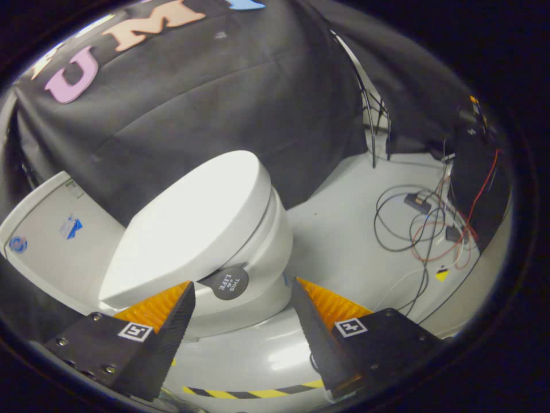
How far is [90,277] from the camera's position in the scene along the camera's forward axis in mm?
246

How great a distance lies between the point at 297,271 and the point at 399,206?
546 mm

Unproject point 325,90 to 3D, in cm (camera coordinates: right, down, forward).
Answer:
(23.3, -54.2, 61.2)

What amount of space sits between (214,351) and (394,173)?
122.0cm

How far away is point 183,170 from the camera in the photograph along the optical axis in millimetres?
655

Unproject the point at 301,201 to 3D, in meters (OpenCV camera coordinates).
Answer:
(0.131, -0.028, 0.910)

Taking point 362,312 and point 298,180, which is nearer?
point 362,312

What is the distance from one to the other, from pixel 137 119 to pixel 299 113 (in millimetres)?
613

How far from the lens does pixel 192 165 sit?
2.151 ft

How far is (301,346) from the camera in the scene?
0.418 meters

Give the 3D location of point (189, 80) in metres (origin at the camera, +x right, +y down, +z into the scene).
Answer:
(-0.270, -0.520, 0.463)

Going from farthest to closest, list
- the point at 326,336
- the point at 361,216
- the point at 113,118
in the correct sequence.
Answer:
the point at 361,216 → the point at 113,118 → the point at 326,336

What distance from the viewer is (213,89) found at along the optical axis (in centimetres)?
51.1

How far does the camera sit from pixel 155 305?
8.6 centimetres

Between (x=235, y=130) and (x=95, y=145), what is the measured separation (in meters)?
0.590

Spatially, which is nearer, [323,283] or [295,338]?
[295,338]

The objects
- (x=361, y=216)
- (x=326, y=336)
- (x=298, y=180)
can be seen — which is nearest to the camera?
(x=326, y=336)

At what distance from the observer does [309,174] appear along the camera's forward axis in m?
0.831

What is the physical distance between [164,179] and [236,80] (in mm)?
526

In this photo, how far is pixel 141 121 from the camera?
48.9 centimetres

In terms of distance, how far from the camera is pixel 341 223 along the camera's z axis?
758 mm

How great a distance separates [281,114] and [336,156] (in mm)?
376

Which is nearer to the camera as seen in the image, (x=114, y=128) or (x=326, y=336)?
(x=326, y=336)
